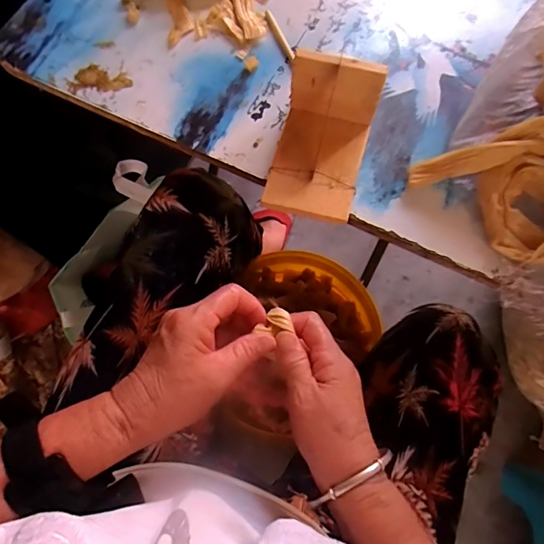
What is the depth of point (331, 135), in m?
0.323
